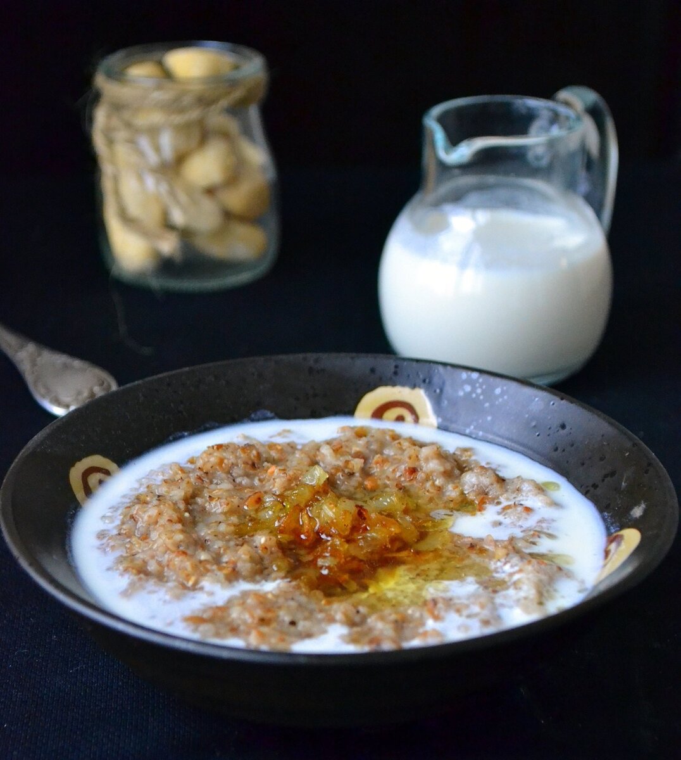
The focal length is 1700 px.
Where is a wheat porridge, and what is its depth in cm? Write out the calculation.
Pixel: (337, 539)
Edge pixels: (71, 539), (603, 539)
Size in pixels = 603 − 71 = 532 px
Real size ≈ 13.6 cm
Depth = focal length × real size / size in pixels = 1700 × 13.6 / 532 = 43.5 cm
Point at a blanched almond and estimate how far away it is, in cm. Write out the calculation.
Pixel: (197, 62)
Edge pixels: (162, 61), (236, 63)
Size in pixels = √((236 − 162)² + (63 − 61)²) = 74 px
Real size ≈ 2.7 cm
Depth = focal length × real size / size in pixels = 1700 × 2.7 / 74 = 62.0 cm
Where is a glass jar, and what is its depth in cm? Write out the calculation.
Pixel: (185, 164)
Edge pixels: (171, 44), (197, 290)
Size in pixels = √((197 − 171)² + (290 − 44)²) = 247 px
Real size ≈ 9.1 cm
Depth = focal length × real size / size in pixels = 1700 × 9.1 / 247 = 62.6 cm
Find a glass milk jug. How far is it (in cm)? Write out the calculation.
Pixel: (506, 237)
Edge pixels: (470, 365), (556, 94)
Size in pixels = √((556 − 470)² + (365 − 94)²) = 284 px
Real size ≈ 9.2 cm
Depth = focal length × real size / size in pixels = 1700 × 9.2 / 284 = 55.1 cm
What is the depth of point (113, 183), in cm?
62.4
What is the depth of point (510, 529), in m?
0.442
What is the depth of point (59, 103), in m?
0.794
